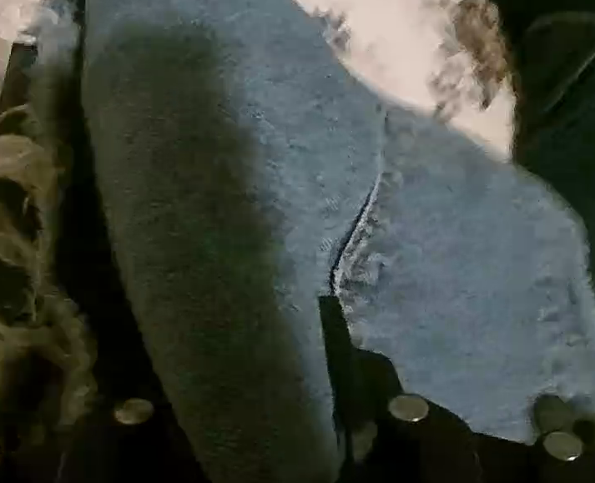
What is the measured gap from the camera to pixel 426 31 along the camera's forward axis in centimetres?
49.2

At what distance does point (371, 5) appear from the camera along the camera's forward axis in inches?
17.25

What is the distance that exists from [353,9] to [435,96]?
11.7 centimetres

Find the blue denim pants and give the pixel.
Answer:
(242, 195)

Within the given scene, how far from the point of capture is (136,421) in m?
0.080

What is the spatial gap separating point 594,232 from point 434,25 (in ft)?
0.938

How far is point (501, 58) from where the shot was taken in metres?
0.609

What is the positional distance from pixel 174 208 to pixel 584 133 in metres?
0.569

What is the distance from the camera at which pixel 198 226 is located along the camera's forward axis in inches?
4.08

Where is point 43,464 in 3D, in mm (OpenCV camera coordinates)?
(-40, 38, 70)

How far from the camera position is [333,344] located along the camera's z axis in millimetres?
99

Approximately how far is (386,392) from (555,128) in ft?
1.907

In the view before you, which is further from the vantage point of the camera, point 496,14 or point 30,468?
point 496,14

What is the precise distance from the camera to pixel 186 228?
0.338 ft

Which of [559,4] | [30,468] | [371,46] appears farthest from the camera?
[559,4]

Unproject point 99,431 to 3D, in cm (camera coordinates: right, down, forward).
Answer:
(-3.2, 3.2, 7.5)

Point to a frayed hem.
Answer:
[68,278]

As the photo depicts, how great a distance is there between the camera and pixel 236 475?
0.087 m

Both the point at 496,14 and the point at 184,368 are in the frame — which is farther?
the point at 496,14
